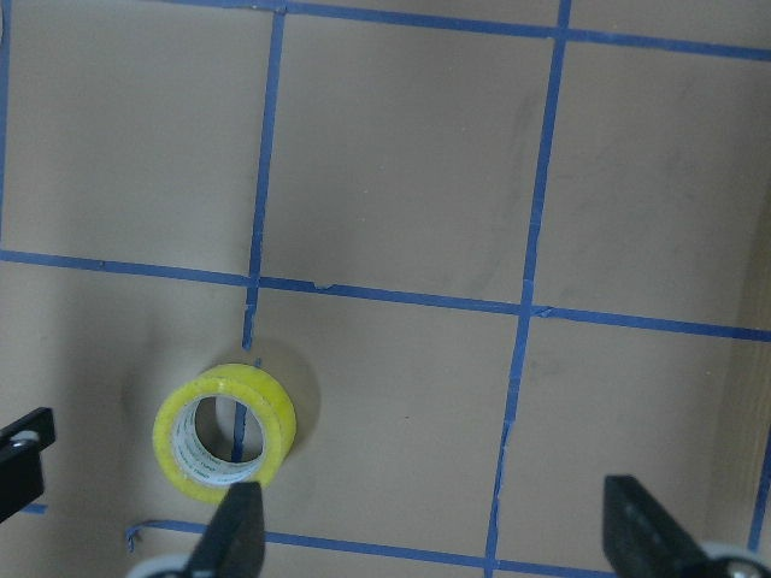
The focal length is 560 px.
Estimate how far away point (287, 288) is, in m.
0.500
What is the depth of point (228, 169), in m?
0.492
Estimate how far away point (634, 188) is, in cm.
48.3
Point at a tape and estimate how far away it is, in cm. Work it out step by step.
Location: (196, 472)
Edges: (155, 455), (292, 409)
Size in pixels = sqrt((292 - 155)^2 + (455 - 409)^2) = 145 px
True size: about 11.7 cm
Distance from the camera = focal length * true size / size in pixels = 560 * 11.7 / 145 = 45.2 cm
